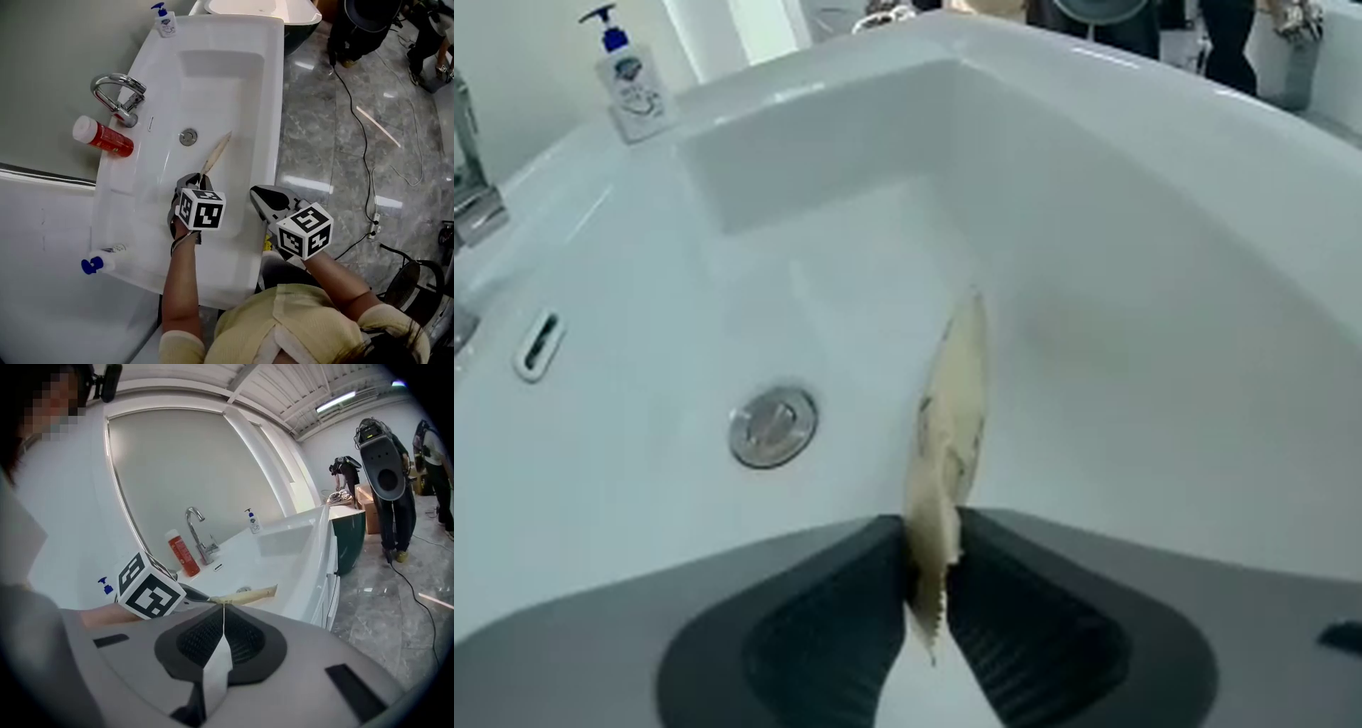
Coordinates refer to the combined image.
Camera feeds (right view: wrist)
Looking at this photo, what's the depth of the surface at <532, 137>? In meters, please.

Somewhere near 0.473m.

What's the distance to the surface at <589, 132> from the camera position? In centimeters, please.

Looks like 41.5cm.

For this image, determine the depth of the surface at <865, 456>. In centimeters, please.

Looks like 26.0cm.

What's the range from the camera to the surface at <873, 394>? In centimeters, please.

About 28.6cm from the camera.

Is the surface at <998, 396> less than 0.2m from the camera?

Nope.

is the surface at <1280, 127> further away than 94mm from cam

Yep.

